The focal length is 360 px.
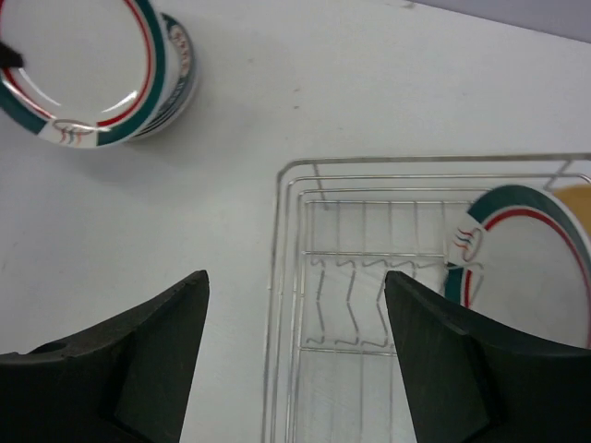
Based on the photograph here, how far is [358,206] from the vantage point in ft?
1.488

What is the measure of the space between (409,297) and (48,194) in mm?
586

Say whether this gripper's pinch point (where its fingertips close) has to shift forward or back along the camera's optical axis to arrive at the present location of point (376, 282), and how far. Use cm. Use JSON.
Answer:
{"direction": "forward", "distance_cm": 27.9}

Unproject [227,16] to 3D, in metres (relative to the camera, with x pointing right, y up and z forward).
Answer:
(-0.112, 0.322, 0.557)

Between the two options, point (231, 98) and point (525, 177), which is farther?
point (231, 98)

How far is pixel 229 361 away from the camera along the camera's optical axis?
434 millimetres

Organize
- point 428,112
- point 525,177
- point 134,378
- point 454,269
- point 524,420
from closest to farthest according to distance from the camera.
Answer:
point 524,420, point 134,378, point 454,269, point 525,177, point 428,112

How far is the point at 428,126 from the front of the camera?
464mm

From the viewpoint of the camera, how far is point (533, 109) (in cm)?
44.8

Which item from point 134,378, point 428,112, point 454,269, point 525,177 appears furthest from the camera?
point 428,112

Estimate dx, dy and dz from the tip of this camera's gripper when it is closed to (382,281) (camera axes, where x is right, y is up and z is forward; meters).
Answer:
(0.099, -0.045, 0.277)

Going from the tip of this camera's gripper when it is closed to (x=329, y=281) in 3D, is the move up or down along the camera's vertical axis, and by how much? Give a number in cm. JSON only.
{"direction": "down", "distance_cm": 4.5}

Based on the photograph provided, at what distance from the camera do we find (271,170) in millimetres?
484

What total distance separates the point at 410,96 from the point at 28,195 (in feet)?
1.870

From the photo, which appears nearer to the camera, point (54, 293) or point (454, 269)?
point (454, 269)

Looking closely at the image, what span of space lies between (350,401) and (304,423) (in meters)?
0.058

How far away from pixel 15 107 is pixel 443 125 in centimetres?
52.2

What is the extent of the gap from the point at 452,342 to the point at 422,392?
0.101 ft

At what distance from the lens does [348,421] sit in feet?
1.300

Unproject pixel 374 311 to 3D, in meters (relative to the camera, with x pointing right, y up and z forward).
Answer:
(0.086, -0.101, 0.420)

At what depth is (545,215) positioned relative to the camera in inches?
10.25

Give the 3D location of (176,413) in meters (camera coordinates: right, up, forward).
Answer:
(-0.038, -0.058, 0.110)

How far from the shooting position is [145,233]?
49.2 cm

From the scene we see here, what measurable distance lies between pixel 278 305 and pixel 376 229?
150 millimetres

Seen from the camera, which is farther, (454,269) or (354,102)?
(354,102)

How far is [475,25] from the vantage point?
1.603 ft

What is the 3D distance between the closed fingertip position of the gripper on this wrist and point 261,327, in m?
0.309
